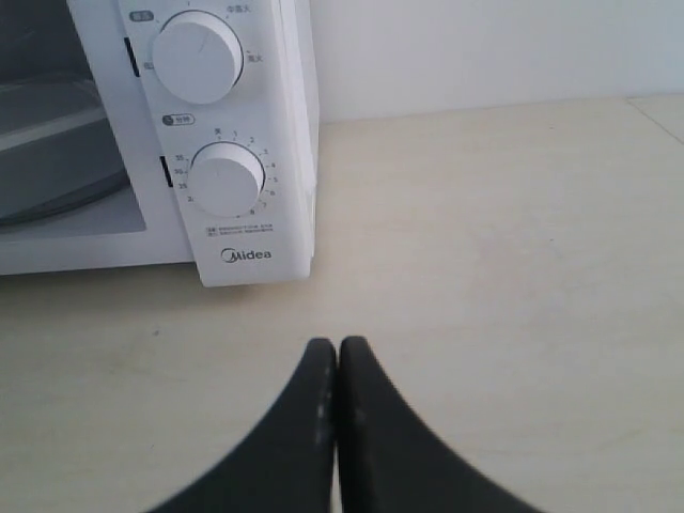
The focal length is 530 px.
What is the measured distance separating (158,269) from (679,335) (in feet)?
1.266

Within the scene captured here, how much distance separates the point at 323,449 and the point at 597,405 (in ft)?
0.922

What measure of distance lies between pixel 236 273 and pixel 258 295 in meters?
0.033

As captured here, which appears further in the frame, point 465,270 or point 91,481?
point 465,270

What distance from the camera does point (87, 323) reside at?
0.399 meters

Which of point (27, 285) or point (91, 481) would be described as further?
point (27, 285)

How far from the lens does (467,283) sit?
0.398 metres

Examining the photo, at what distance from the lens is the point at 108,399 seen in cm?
33.9

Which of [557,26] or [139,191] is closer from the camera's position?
[139,191]

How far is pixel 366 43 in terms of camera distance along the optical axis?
2.018 feet

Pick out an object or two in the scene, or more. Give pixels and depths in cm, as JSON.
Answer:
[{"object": "dial panel", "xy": [241, 248], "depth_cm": 37.1}]

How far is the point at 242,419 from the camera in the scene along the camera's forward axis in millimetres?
317

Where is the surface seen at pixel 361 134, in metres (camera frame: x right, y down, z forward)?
(0.027, -0.121, 0.638)

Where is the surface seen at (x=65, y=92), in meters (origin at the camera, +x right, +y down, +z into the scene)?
(-0.245, -0.126, 0.476)

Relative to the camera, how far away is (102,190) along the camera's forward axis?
44.7 cm

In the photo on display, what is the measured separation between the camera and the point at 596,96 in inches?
25.82

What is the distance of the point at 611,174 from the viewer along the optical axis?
50.9cm

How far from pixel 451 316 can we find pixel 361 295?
0.224ft
